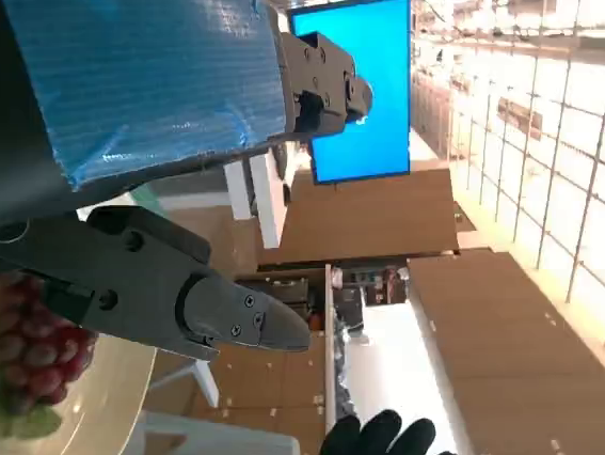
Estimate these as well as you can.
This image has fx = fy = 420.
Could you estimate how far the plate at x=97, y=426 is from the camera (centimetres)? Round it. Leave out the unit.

35

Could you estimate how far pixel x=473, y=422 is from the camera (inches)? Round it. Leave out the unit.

74

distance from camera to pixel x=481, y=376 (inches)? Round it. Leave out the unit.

84

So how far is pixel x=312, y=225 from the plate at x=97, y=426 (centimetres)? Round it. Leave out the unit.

330

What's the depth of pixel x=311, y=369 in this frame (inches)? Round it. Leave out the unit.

92

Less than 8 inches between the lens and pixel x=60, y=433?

no

